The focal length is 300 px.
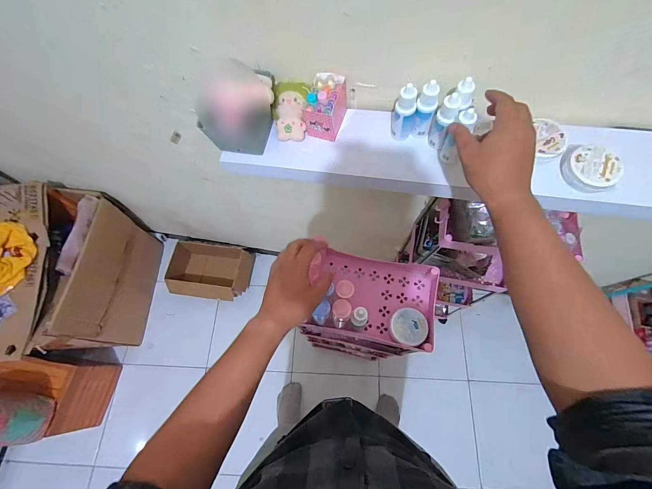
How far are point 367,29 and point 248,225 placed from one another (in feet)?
3.188

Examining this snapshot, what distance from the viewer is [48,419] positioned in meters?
1.030

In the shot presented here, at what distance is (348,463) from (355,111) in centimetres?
56.8

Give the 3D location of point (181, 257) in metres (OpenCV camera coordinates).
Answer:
(-0.732, 0.068, 1.522)

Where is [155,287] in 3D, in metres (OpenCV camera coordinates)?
(-0.874, 0.219, 1.546)

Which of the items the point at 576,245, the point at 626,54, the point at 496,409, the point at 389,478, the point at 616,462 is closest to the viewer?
the point at 616,462

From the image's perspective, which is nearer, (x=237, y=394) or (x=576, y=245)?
(x=237, y=394)

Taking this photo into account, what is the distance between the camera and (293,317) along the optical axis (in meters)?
0.440

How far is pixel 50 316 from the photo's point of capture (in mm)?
1035

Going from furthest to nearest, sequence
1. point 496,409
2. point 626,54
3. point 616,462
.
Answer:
point 496,409 → point 626,54 → point 616,462

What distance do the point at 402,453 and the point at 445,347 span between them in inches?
45.65

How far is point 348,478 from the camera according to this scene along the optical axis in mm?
311

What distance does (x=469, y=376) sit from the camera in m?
1.359

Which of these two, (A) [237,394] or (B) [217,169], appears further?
(B) [217,169]

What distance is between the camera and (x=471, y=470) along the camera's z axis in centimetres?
120.8

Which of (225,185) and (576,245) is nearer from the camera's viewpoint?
(576,245)

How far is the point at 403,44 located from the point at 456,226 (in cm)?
38.0

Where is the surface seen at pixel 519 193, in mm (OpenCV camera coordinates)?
(234, -62, 365)

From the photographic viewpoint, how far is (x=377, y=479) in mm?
311

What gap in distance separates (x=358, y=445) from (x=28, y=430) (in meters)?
1.228

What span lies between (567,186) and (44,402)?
1.544m

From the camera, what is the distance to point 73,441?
1419 mm

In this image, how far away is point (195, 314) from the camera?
1529mm
